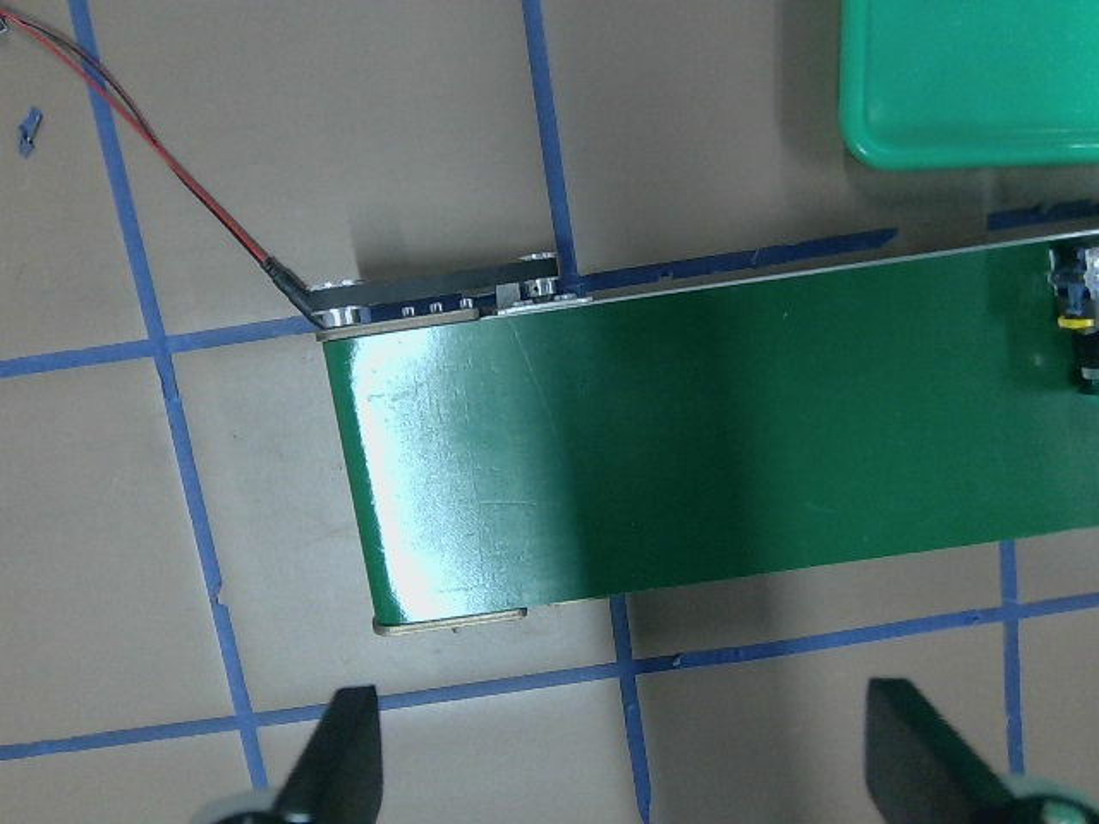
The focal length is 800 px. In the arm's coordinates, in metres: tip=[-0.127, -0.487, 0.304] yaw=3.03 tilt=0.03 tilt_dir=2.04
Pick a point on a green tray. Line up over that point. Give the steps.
Green tray: pixel (948, 81)
Where the gripper would land: (574, 463)
Offset right in the image ≈ 0.210 m
Offset up in the image ≈ 0.197 m
Image right, in the arm's axes = (cos(yaw), sin(yaw)) = (cos(3.03), sin(3.03)) = (-0.994, 0.111)
Image up, in the arm's axes = (-sin(yaw), cos(yaw)) = (-0.111, -0.994)
Move = offset right × image right + offset up × image up = 0.210 × (-0.994, 0.111) + 0.197 × (-0.111, -0.994) = (-0.231, -0.173) m
New position = tip + move = (-0.127, -0.487) + (-0.231, -0.173) = (-0.358, -0.660) m
Distance to move = √((-0.231)² + (-0.173)²) = 0.289 m
Lined up already (within 0.02 m)? 0.289 ≥ 0.02, so no
